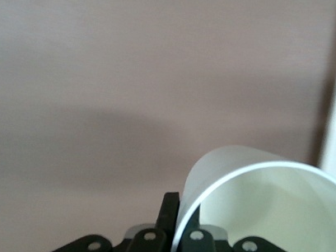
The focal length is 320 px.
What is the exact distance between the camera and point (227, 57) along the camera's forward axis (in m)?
0.272

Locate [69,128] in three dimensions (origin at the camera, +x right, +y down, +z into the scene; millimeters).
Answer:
(-85, 1, 288)

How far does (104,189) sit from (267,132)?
15.6 centimetres

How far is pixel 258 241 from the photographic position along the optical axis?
0.373ft

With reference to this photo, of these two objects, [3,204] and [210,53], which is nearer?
[210,53]

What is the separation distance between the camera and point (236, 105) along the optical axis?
28.1cm

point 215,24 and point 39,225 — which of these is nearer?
point 215,24

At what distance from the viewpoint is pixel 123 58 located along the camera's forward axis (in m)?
0.274

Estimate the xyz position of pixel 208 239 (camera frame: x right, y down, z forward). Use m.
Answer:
(0.015, 0.042, 0.119)

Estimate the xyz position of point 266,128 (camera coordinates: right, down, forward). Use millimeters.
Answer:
(90, 3, 285)

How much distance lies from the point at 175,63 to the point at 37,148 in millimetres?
142

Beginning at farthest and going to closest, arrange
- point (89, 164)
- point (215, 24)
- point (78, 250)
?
1. point (89, 164)
2. point (215, 24)
3. point (78, 250)

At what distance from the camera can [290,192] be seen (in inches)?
7.31

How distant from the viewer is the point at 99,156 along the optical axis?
0.960 feet

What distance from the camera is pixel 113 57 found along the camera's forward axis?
0.274 metres

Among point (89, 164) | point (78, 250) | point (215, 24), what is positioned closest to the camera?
point (78, 250)

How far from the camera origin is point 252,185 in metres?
0.199

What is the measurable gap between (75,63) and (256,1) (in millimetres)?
164

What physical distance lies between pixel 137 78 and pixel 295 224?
0.170 metres

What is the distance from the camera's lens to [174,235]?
0.124 m

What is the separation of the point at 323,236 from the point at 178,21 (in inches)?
7.63

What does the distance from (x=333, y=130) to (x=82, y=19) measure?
0.243 metres

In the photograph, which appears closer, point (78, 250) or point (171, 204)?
point (78, 250)
